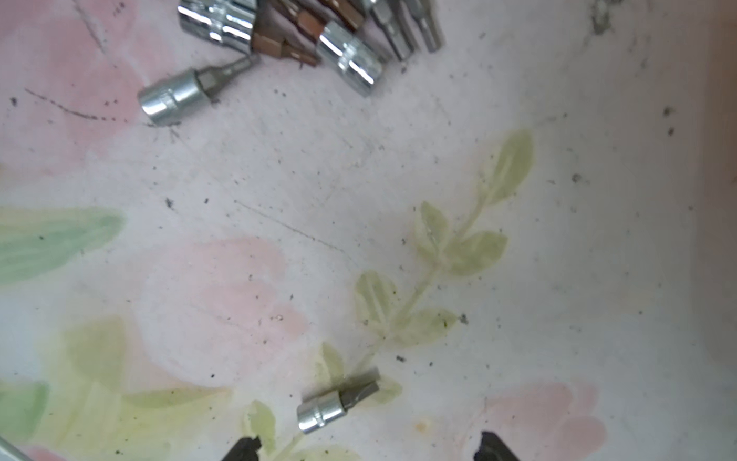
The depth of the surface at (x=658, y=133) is 12.3 cm.
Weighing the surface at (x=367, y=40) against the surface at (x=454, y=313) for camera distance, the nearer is the surface at (x=367, y=40).
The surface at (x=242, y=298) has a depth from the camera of 13.0 cm.
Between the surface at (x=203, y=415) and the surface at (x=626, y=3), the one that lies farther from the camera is the surface at (x=203, y=415).
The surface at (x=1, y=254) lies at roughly 12.2 cm from the camera.
